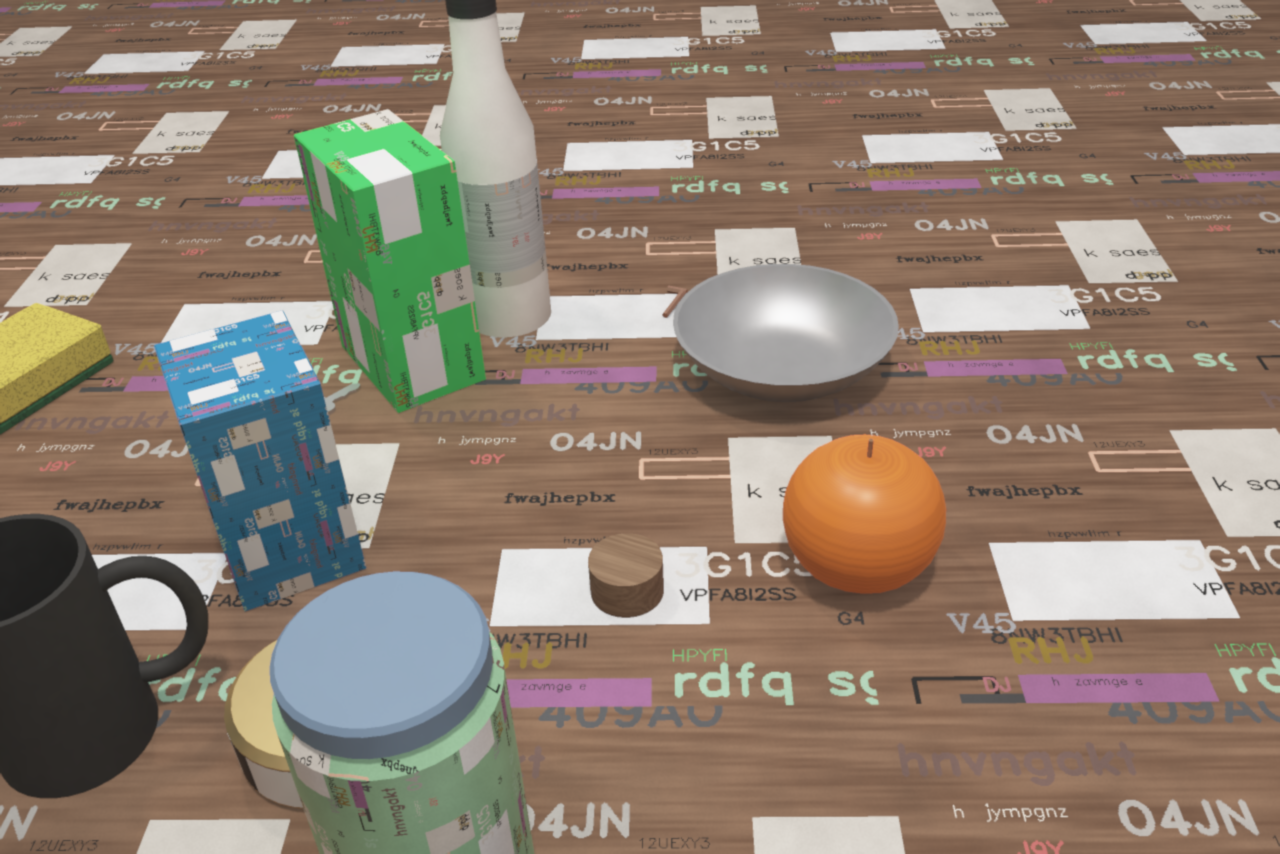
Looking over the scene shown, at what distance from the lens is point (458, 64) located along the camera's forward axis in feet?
2.348

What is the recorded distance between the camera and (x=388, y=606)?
0.416 metres

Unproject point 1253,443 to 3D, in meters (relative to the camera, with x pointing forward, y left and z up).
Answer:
(0.694, -0.361, -0.010)

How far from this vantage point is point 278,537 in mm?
600

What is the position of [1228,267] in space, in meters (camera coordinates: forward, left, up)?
(0.852, -0.425, 0.115)

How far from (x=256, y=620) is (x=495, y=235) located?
0.292m

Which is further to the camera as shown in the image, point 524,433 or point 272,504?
point 524,433

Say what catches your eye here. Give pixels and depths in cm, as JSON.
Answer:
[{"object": "bowl", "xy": [785, 330], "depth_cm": 79.9}, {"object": "hex key", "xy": [675, 300], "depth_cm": 83.6}]

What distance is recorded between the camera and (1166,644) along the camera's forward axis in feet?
1.889

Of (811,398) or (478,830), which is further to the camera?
(811,398)

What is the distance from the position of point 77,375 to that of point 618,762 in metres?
0.481

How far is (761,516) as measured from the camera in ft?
2.165

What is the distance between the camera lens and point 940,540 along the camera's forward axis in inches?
23.09

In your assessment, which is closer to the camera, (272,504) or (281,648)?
(281,648)

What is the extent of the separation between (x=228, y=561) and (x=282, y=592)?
0.124ft

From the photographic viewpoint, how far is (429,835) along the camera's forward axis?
0.406m

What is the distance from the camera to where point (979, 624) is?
0.591 meters

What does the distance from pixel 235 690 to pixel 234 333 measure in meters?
0.181
